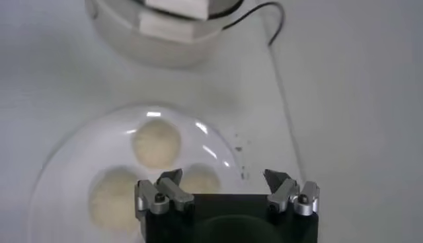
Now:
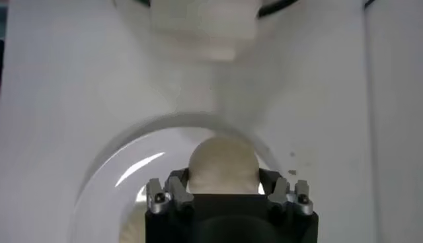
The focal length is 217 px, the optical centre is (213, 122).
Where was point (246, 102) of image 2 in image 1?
[197, 96]
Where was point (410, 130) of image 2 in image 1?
[309, 110]
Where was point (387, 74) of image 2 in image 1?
[290, 81]
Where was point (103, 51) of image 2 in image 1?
[77, 51]
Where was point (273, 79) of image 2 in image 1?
[216, 82]
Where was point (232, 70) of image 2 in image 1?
[185, 73]
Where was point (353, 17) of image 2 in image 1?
[263, 48]
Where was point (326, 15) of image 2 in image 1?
[246, 45]
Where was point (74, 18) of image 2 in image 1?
[51, 25]
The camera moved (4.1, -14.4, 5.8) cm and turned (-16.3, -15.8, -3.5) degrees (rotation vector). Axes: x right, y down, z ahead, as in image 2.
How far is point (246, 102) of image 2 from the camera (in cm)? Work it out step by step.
Match in image 1: (197, 96)
Lens distortion: small
Without the rotation = (197, 96) rotated by (16.3, 15.8, 3.5) degrees = (263, 29)
Shift in y = 29 - 102 = -73 px
Pixels from centre = 29 - 122 = -93 px
Depth = (focal length * move down - pixels from centre * move ahead) / shift = (217 * (-14.4) - (-93) * 5.8) / (-73) = (-3124.8 - (-539.4)) / (-73) = -2585.4 / (-73) = 35.4 cm
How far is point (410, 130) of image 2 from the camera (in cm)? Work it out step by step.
Match in image 1: (309, 110)
Lens distortion: small
Without the rotation = (309, 110) rotated by (16.3, 15.8, 3.5) degrees = (406, 46)
Shift in y = 46 - 130 = -84 px
Pixels from centre = 46 - 122 = -76 px
Depth = (focal length * move down - pixels from centre * move ahead) / shift = (217 * (-14.4) - (-76) * 5.8) / (-84) = (-3124.8 - (-440.8)) / (-84) = -2684 / (-84) = 32.0 cm
